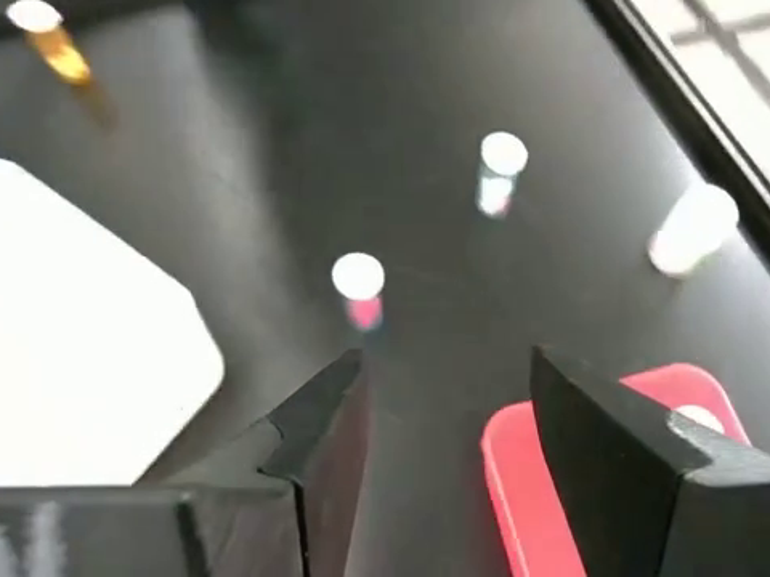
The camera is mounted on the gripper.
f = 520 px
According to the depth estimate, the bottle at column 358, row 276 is 301 mm from the camera.
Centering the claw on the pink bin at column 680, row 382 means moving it 127 mm to the right and 85 mm down.
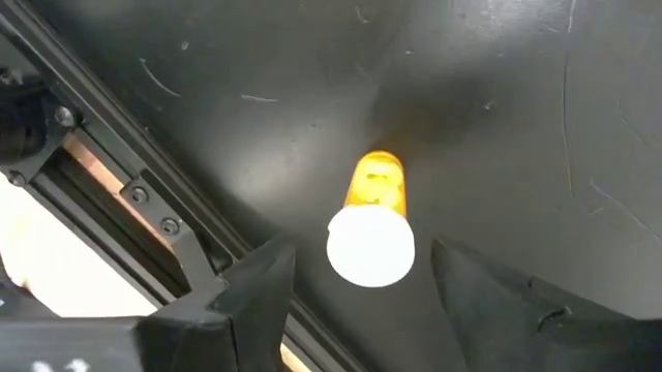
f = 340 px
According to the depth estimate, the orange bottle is 107 mm from the camera.
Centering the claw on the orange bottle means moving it 3 mm to the right and 10 mm up.
